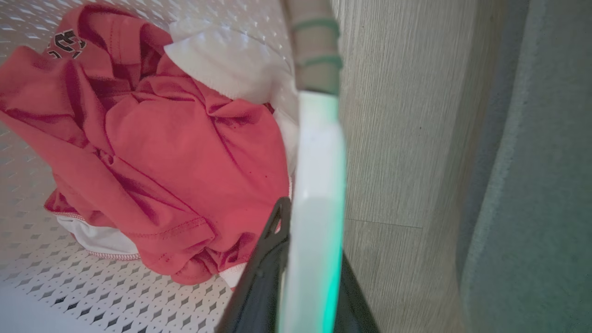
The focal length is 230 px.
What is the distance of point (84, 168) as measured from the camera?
0.144m

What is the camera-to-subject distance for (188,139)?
6.10 inches

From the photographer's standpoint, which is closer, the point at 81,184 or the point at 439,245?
the point at 81,184

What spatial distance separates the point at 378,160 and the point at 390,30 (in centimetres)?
14.0

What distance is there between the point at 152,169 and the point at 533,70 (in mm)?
244

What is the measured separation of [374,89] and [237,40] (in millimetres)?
165

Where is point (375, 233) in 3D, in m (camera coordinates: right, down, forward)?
(0.096, 0.082, 0.272)

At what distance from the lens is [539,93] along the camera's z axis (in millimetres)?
118

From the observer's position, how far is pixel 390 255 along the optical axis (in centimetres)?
27.1

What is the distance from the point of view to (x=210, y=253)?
0.597ft

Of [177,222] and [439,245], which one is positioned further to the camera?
[439,245]

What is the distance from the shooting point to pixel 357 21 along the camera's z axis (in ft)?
0.812

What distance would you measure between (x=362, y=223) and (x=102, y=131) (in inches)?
10.36

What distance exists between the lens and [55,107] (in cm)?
14.8

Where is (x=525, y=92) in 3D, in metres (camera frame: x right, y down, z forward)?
(0.136, -0.043, 0.130)

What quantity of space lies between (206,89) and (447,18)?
0.815ft

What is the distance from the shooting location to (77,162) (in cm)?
14.4

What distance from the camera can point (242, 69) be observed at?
5.80 inches

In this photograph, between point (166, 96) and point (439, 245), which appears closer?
point (166, 96)

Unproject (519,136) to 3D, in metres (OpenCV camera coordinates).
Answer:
(0.133, -0.017, 0.131)

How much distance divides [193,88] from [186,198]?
79 mm
